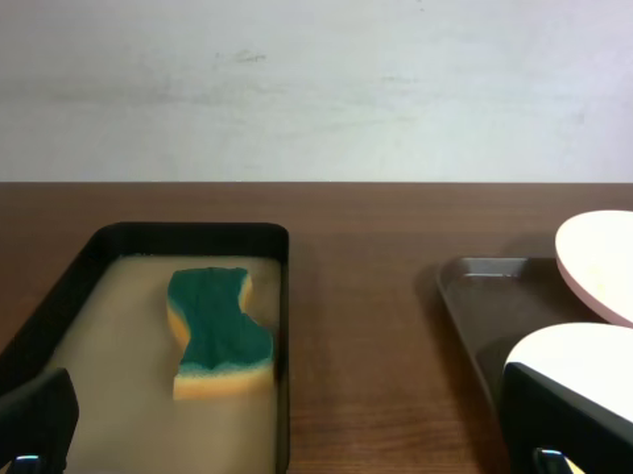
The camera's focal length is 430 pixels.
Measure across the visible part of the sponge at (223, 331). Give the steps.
Physical span ≈ 7.0 cm
Opposite edges: (174, 335), (264, 329)
Span in pixels = √((264 − 174)² + (335 − 329)²) = 90 px
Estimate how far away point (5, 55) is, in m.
0.546
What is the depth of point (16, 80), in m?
0.562
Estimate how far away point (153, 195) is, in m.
0.587
